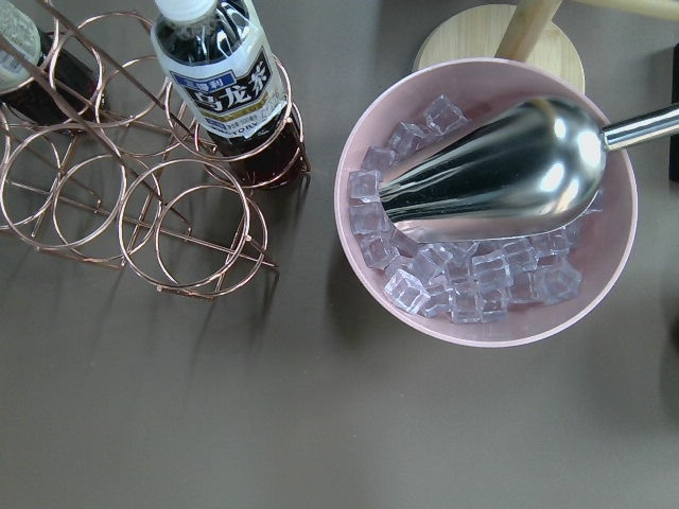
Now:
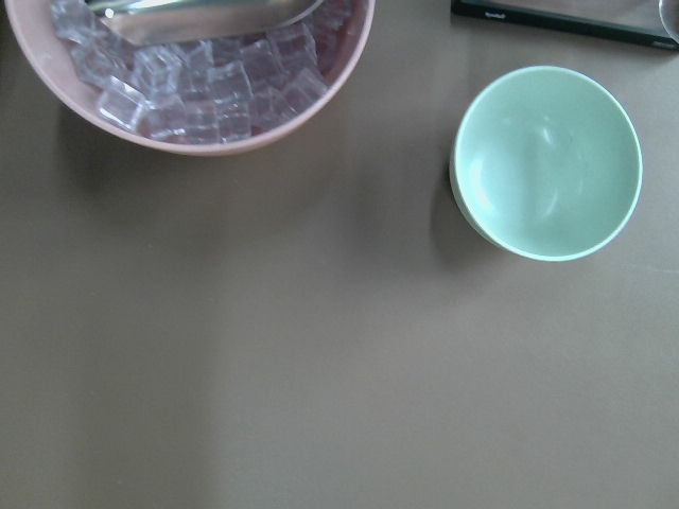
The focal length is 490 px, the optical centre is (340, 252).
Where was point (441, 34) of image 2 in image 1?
[662, 199]
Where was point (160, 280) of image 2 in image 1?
[407, 426]
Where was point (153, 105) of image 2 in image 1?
[429, 293]
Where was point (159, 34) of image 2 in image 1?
[439, 234]
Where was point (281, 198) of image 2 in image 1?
[514, 354]
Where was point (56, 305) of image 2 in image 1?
[320, 444]
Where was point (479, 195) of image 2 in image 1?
out of view
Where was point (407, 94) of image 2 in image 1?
[631, 257]
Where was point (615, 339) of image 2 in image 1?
out of view
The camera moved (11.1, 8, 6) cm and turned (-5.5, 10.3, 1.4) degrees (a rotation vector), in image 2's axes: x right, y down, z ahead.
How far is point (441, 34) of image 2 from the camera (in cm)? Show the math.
In image 1: (662, 199)
Lens distortion: small
Without the rotation = (662, 199) rotated by (5.5, -10.3, -1.4) degrees = (550, 152)
Parallax in y = 152 - 34 = 118 px
Pixels from centre = 152 - 252 = -100 px
Depth = (focal length * move down - pixels from centre * move ahead) / parallax = (490 * 8 - (-100) * 6) / 118 = (3920 - (-600)) / 118 = 4520 / 118 = 38.3 cm
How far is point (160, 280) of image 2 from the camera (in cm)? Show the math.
In image 1: (407, 426)
Lens distortion: small
Without the rotation = (407, 426) rotated by (5.5, -10.3, -1.4) degrees = (321, 373)
Parallax in x = 321 - 160 = 161 px
Pixels from centre = 321 - 340 = -19 px
Depth = (focal length * move right - pixels from centre * move ahead) / parallax = (490 * 11.1 - (-19) * 6) / 161 = (5439 - (-114)) / 161 = 5553 / 161 = 34.5 cm
